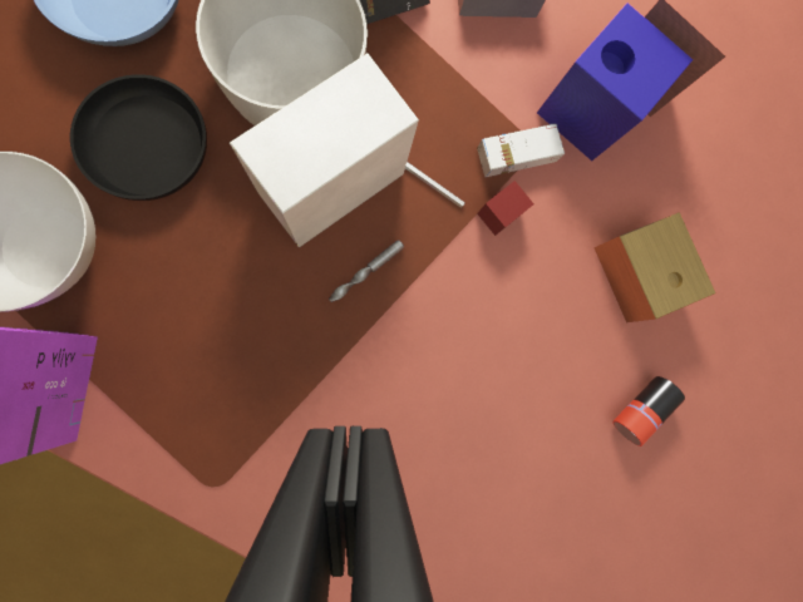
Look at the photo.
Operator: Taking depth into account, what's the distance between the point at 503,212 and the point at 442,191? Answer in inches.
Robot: 2.1 inches.
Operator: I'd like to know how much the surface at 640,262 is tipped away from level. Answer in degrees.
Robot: 1°.
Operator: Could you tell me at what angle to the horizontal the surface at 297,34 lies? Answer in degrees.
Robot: 0°.
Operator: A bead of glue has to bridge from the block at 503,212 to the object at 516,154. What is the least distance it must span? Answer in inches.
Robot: 0.6 inches.
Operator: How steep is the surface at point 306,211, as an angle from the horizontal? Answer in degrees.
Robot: 90°.
